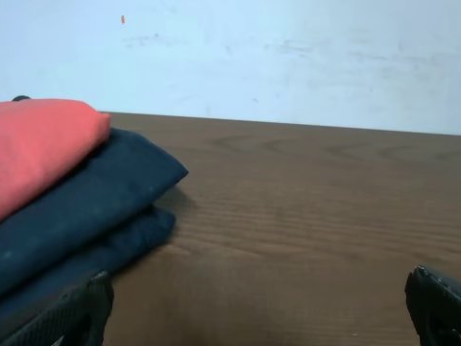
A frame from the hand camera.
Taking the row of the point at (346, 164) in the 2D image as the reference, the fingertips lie below it.
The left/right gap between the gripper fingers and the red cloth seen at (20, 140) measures 18.4 centimetres left.
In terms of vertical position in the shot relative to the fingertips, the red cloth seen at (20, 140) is further up.
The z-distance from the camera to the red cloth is 23.6 centimetres.
